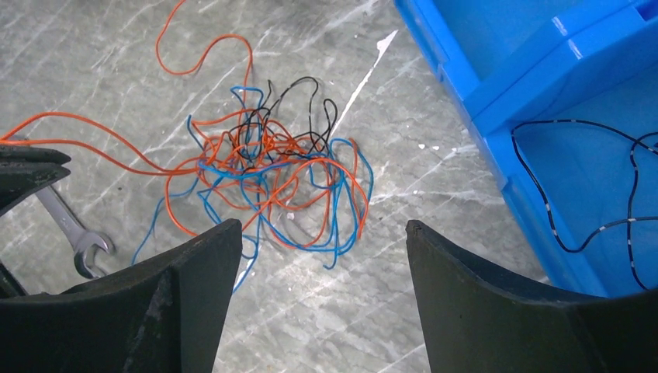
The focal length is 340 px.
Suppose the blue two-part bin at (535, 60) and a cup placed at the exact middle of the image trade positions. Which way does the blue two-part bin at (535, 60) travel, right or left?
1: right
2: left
2
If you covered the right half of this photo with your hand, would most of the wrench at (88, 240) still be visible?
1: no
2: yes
2
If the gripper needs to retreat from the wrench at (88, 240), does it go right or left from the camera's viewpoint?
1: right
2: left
1
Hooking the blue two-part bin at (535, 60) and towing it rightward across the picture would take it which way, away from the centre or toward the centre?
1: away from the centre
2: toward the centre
1
